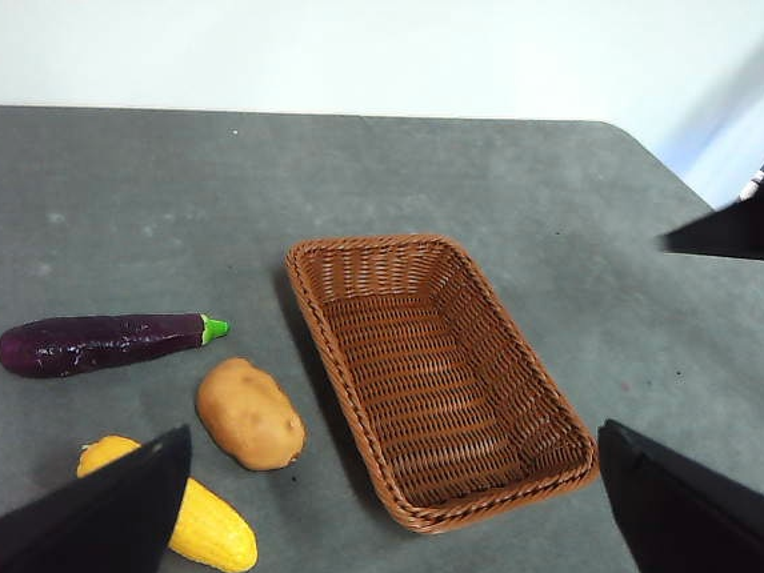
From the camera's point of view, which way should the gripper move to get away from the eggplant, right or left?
right
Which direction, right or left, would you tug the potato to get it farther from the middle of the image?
left
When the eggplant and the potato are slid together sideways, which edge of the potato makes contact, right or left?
left
